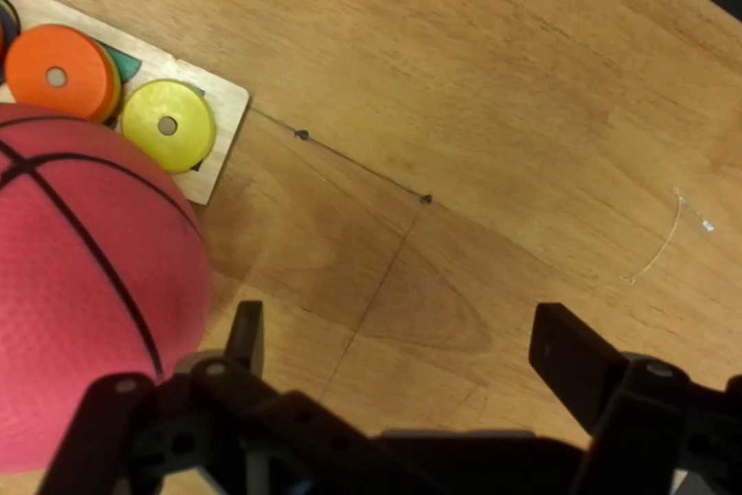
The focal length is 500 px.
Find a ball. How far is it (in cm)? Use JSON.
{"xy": [38, 270], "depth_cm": 12.2}
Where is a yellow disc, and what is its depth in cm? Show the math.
Position in the image: (169, 124)
Edges: (134, 92), (208, 154)
Apparent size = sqrt((208 - 134)**2 + (154 - 92)**2) = 97 px
Actual size ~ 3.6 cm
Distance from the camera = focal length * actual size / apparent size = 500 * 3.6 / 97 = 18.6 cm
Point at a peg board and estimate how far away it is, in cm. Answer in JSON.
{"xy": [227, 97], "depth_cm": 21.2}
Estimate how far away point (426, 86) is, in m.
0.231
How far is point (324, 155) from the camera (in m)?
0.233
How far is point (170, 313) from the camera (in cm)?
15.0
